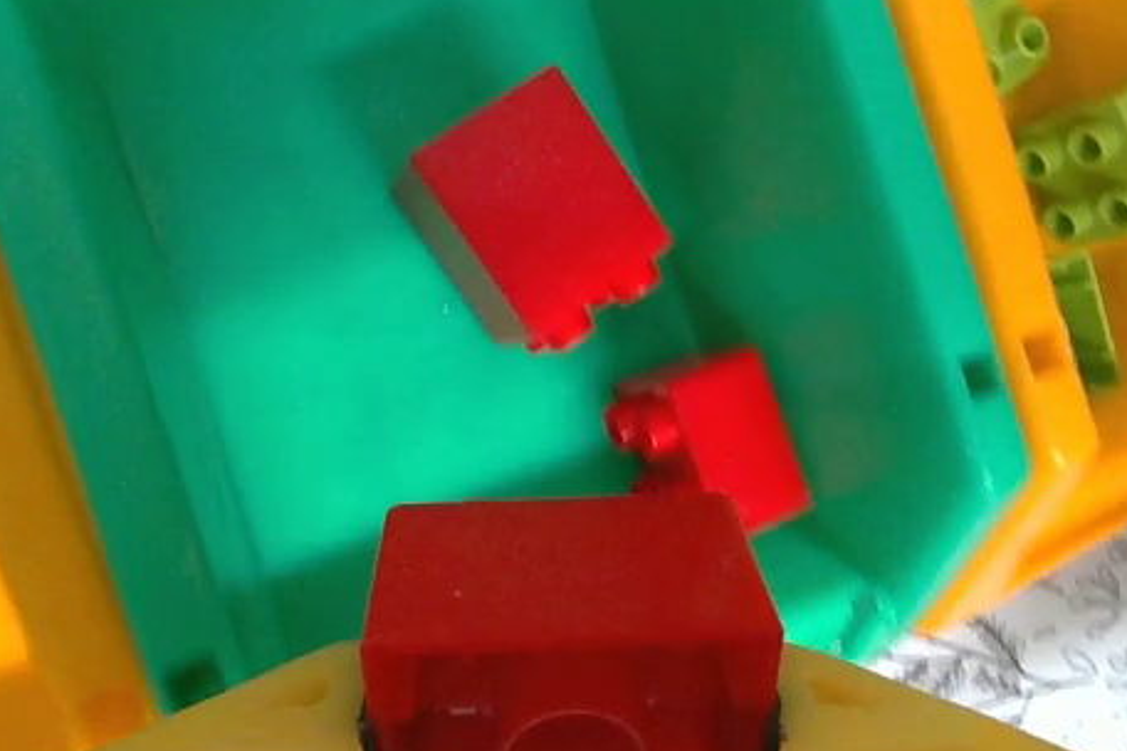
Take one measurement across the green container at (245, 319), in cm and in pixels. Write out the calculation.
True span: about 11.7 cm
Edge pixels: (24, 303), (894, 32)
Apparent span = sqrt((894 - 24)^2 + (303 - 32)^2) = 911 px
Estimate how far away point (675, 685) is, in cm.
7.0
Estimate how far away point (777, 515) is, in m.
0.178
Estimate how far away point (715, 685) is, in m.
0.071
